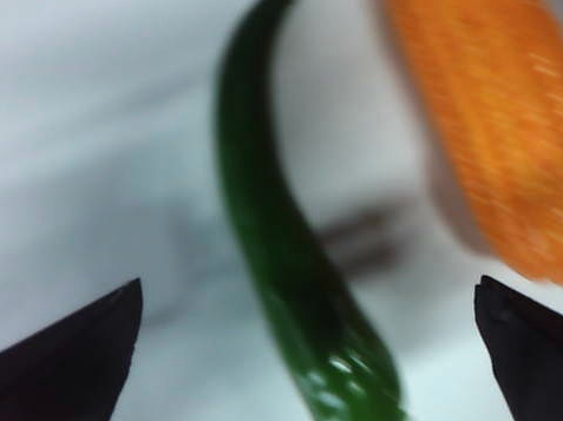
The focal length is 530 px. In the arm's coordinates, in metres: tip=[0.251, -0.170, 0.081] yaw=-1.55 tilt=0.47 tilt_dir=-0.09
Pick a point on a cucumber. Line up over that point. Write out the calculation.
Cucumber: pixel (289, 247)
Spot straight below the gripper: (306, 290)
Offset right in the image ~ -0.005 m
Offset up in the image ~ 0.012 m
Image right, in the arm's axes = (cos(yaw), sin(yaw)) = (cos(-1.55), sin(-1.55)) = (0.021, -1.000)
Image up, in the arm's axes = (-sin(yaw), cos(yaw)) = (1.000, 0.021)
Move = offset right * image right + offset up * image up = -0.005 * (0.021, -1.000) + 0.012 * (1.000, 0.021) = (0.012, 0.005) m
Target = tip + move = (0.251, -0.170) + (0.012, 0.005) = (0.263, -0.165) m
Length of the move = sqrt(0.012**2 + 0.005**2) = 0.013 m
Lined up before moving (within 0.02 m)? 0.013 < 0.02, so yes
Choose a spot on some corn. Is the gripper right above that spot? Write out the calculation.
Corn: pixel (508, 106)
Spot straight below the gripper: (306, 290)
Offset right in the image ~ 0.058 m
Offset up in the image ~ 0.052 m
Image right, in the arm's axes = (cos(yaw), sin(yaw)) = (cos(-1.55), sin(-1.55)) = (0.021, -1.000)
Image up, in the arm's axes = (-sin(yaw), cos(yaw)) = (1.000, 0.021)
Move = offset right * image right + offset up * image up = 0.058 * (0.021, -1.000) + 0.052 * (1.000, 0.021) = (0.053, -0.057) m
Target = tip + move = (0.251, -0.170) + (0.053, -0.057) = (0.304, -0.227) m
Length of the move = sqrt(0.053**2 + (-0.057)**2) = 0.078 m
Lined up (within 0.02 m)? 0.078 >= 0.02, so no
